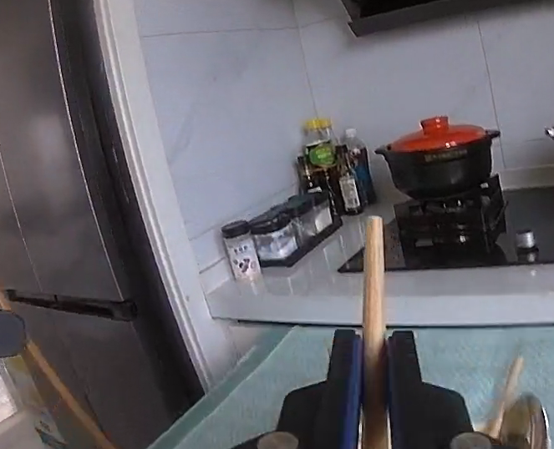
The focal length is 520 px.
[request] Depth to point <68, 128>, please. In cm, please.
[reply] Roughly 98.8 cm from the viewpoint.
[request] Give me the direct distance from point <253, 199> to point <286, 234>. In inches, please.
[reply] 5.5 in
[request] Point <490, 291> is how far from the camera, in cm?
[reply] Its depth is about 67.6 cm.
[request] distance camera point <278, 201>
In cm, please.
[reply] 121.1 cm or so.
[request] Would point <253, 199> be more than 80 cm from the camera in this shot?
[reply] yes
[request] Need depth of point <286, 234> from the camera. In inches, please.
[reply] I'd estimate 41.0 in.
